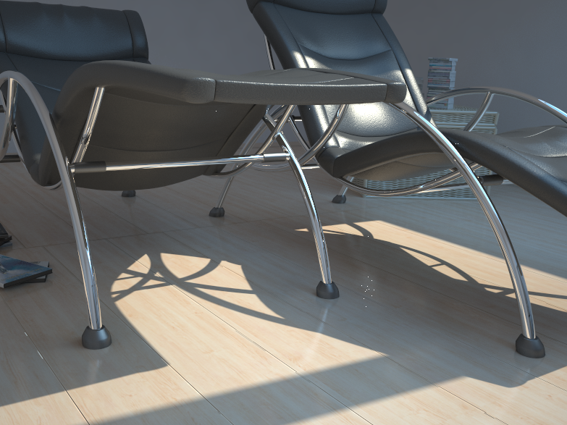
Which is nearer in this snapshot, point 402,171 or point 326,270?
point 326,270

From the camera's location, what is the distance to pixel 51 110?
96.8 inches

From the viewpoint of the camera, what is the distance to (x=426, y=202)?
3629 mm

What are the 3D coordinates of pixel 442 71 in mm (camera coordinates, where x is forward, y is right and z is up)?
(3723, 916, 816)

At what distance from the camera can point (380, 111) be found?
2757 millimetres

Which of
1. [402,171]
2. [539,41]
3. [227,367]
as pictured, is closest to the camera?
[227,367]

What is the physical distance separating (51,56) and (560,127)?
208 centimetres

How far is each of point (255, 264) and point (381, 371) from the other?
881 mm

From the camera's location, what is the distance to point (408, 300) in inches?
81.7

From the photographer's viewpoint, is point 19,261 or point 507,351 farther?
point 19,261

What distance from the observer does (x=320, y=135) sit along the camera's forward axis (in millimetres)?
2458

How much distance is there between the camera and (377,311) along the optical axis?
1.96m

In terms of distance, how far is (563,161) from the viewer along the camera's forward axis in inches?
77.2

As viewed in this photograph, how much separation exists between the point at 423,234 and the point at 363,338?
125cm

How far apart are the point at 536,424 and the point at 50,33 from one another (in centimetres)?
243

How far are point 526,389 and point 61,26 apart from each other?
2.37m

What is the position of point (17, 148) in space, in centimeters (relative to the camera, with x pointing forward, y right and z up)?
(244, -102, 25)

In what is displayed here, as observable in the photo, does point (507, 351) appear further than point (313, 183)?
No

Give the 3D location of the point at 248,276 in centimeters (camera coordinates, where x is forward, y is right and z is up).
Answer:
(223, -12, -22)

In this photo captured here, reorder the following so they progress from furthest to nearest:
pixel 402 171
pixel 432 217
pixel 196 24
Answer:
pixel 196 24 → pixel 432 217 → pixel 402 171

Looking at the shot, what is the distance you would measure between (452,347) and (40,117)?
132 centimetres

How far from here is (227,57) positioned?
17.5 feet

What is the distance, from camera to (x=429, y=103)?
2.92 m
